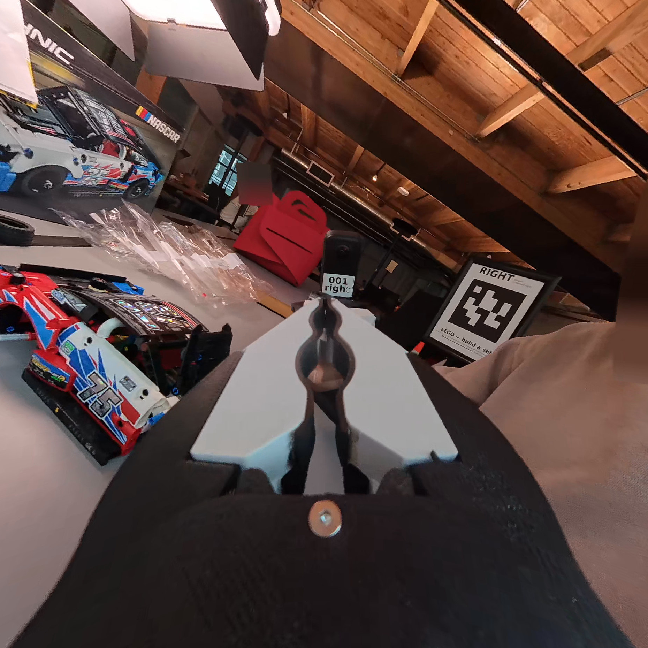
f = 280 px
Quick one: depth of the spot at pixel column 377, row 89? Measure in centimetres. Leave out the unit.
346.3
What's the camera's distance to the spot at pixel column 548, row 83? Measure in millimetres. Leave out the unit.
2264
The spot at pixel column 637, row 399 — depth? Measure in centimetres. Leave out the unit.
23.1
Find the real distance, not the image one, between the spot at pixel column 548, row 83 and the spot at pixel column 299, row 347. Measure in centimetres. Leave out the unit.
343.8
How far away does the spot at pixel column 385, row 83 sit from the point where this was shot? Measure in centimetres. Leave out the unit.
344.8
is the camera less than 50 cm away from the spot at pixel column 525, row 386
Yes
